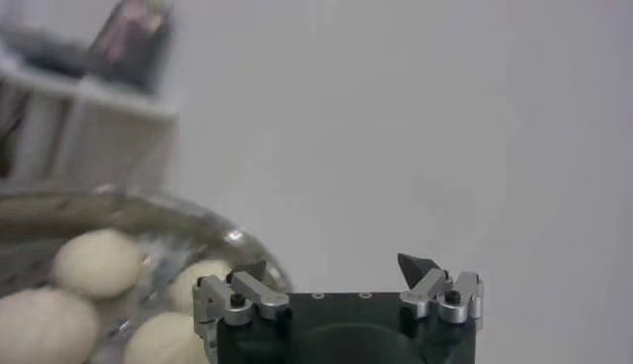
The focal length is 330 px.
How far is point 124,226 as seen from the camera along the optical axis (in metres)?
0.389

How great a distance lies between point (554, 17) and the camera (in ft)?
1.398

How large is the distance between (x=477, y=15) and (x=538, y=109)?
17.3 cm

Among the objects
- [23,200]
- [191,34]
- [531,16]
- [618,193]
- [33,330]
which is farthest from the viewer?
[191,34]

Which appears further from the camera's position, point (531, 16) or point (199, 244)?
point (531, 16)

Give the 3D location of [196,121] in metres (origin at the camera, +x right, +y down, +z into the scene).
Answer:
(-0.320, -0.175, 0.849)

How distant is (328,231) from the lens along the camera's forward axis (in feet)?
1.962

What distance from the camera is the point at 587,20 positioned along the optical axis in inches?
15.95

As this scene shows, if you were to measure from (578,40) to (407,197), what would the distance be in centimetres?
29.6

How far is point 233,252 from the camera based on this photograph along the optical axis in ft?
1.284

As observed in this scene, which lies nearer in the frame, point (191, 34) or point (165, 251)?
point (165, 251)

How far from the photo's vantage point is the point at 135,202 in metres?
0.388

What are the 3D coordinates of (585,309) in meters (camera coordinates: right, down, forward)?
(0.304, 0.138, 0.368)

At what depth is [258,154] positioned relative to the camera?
0.715m

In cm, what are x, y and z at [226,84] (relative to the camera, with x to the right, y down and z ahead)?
(-22.5, -25.3, 79.6)

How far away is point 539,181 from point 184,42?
923 millimetres

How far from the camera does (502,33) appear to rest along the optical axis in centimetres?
46.1

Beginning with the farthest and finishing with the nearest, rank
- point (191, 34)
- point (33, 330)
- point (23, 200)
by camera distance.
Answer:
point (191, 34), point (23, 200), point (33, 330)

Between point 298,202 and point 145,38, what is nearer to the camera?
point 298,202

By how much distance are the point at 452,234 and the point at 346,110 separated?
0.936 ft

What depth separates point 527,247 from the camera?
1.335ft

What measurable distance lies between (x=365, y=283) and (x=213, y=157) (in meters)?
0.481

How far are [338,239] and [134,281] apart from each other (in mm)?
334
